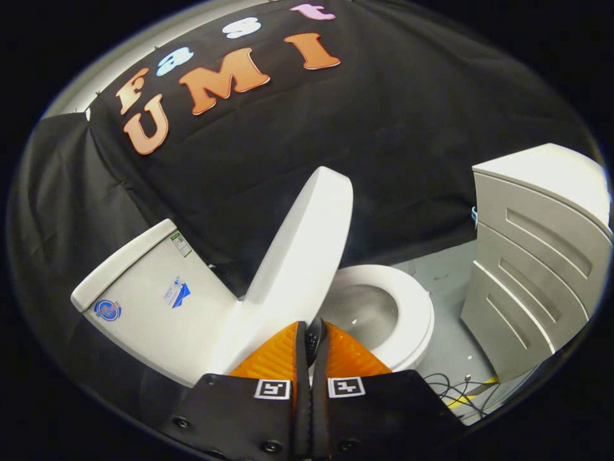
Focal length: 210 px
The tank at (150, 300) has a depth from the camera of 34.0 cm.
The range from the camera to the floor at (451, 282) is 85.0 cm.
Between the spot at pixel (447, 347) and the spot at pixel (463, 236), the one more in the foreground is the spot at pixel (447, 347).
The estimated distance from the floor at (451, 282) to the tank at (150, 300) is 123.3 cm.
